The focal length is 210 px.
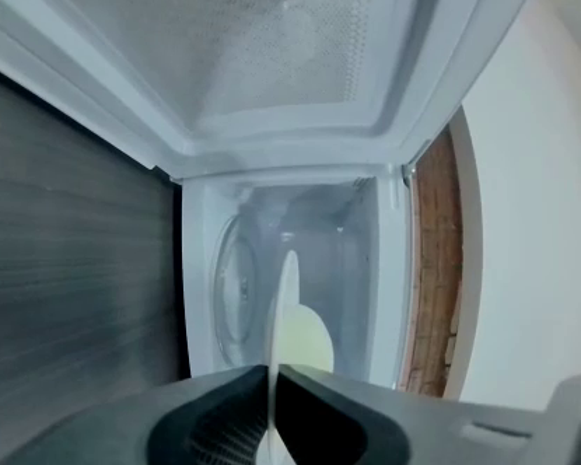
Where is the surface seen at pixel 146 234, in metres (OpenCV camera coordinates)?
(-0.147, -0.002, 0.190)

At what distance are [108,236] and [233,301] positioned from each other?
0.183 m

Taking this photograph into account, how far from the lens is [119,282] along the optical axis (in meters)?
0.150

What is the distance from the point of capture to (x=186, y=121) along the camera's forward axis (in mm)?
143

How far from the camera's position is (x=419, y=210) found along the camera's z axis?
0.683 m

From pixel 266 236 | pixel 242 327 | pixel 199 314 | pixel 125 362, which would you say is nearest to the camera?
pixel 125 362

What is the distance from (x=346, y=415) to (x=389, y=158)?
7.52 inches

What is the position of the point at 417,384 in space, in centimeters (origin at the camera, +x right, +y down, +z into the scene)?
(49.4, 54.7, 60.7)

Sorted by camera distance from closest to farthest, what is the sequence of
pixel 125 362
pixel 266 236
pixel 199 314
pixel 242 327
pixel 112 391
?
pixel 112 391
pixel 125 362
pixel 199 314
pixel 242 327
pixel 266 236

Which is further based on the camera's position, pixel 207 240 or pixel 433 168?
pixel 433 168

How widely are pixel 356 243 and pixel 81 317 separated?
37.5cm

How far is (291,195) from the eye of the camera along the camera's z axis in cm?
37.9

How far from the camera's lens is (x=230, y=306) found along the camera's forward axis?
0.880 feet

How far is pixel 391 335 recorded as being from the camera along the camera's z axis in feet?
0.610

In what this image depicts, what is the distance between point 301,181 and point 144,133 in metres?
0.149

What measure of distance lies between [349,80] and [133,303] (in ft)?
0.805

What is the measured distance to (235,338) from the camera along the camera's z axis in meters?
0.279

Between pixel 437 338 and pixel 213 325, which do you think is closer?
pixel 213 325

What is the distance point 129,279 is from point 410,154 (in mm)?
275

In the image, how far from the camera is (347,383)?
0.248 feet

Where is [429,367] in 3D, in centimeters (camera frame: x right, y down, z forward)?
(52.6, 47.6, 61.1)

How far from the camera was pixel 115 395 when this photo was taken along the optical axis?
4.52 inches

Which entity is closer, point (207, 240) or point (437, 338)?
point (207, 240)
